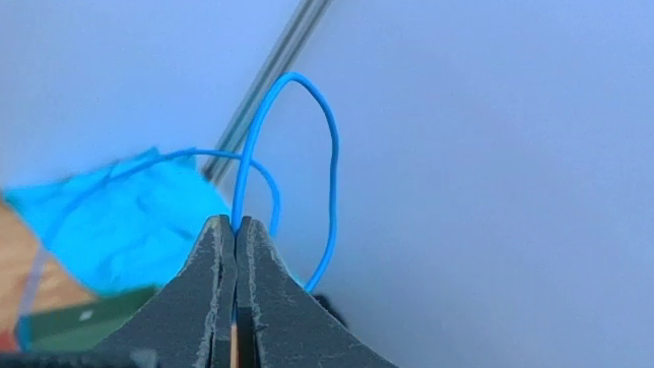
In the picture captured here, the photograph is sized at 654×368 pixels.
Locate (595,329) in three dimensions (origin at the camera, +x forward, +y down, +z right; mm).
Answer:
(808, 166, 304)

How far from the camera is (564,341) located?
0.834 metres

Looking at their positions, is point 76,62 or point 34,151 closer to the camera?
point 76,62

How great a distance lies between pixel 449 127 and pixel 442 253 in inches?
6.72

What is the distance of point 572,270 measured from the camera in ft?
2.682

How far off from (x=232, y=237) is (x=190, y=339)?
4.9cm

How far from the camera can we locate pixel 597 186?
0.786 meters

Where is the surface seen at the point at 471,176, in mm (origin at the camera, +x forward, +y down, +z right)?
(881, -11, 182)

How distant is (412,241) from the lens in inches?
37.42

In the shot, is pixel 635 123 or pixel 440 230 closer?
pixel 635 123

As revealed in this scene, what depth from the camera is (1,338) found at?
684 millimetres

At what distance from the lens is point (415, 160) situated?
36.52 inches

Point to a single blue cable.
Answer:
[334, 165]

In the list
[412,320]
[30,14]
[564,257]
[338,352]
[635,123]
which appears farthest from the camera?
[412,320]

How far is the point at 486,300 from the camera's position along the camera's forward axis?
2.921 feet

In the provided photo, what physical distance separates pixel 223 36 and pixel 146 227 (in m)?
0.297

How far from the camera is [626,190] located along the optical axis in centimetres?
76.8

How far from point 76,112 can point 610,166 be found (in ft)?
2.148
